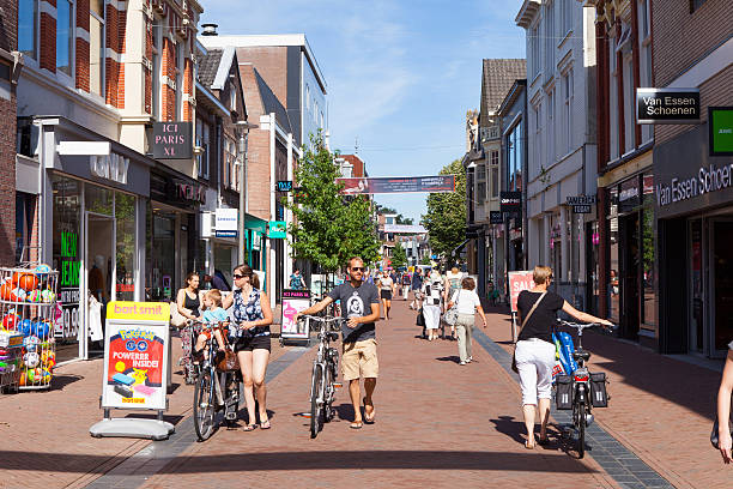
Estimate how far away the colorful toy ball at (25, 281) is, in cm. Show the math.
Opposite edges: (12, 281), (38, 281)
Physical size ≈ 33.9 cm
Size in pixels = 38 - 12 = 26 px
Focal length ≈ 850 px
Distance = focal length * physical size / size in pixels = 850 * 33.9 / 26 = 1108.3 cm
